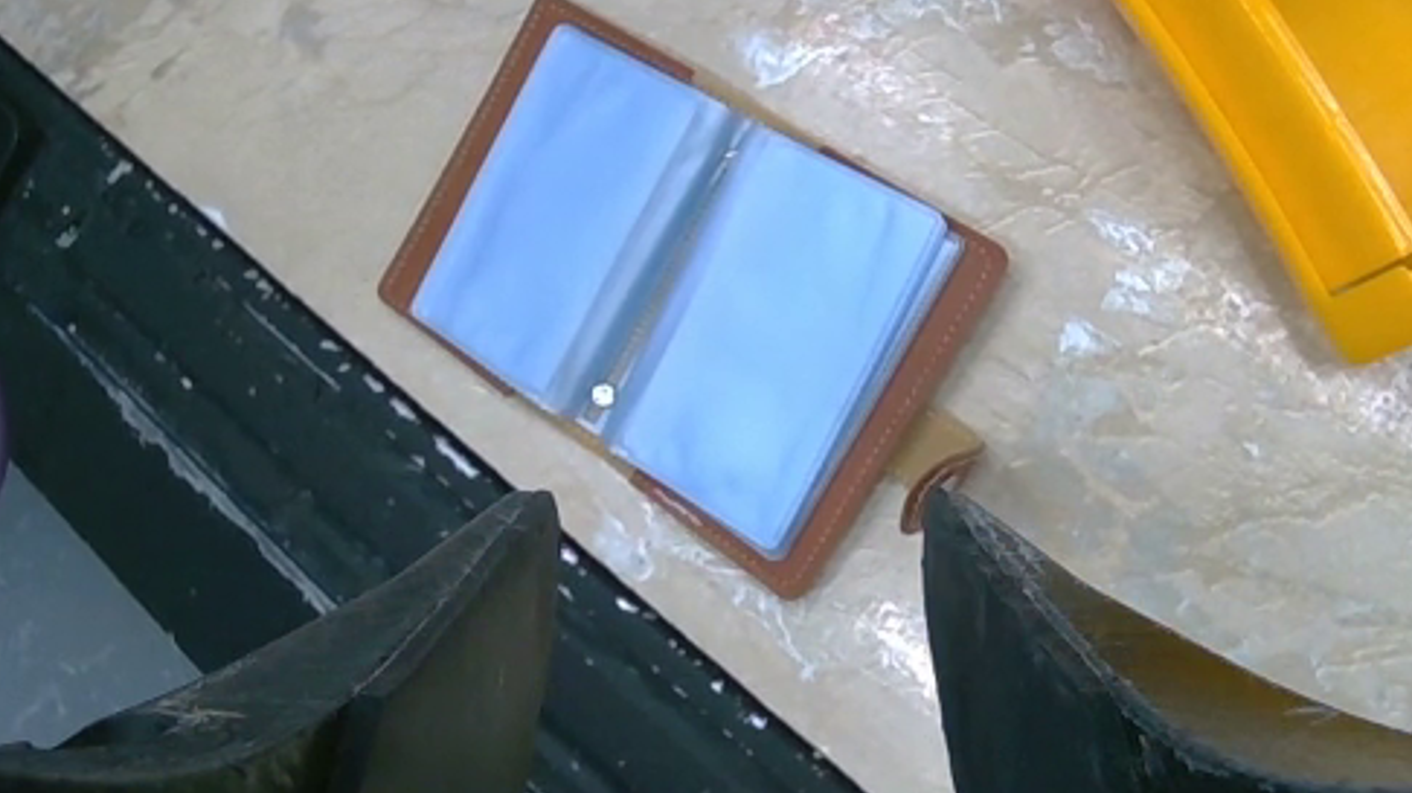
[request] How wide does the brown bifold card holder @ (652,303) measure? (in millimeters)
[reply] 99 mm
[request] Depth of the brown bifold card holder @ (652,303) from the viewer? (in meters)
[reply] 0.30 m
